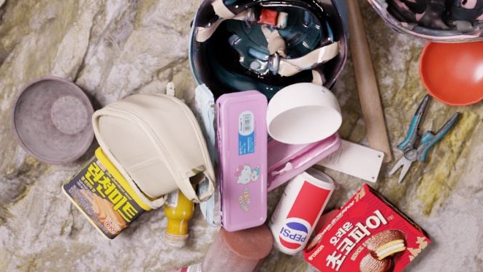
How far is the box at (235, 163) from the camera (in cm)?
100.3
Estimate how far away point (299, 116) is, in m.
0.916
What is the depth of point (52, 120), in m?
1.077
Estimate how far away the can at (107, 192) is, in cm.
112.0
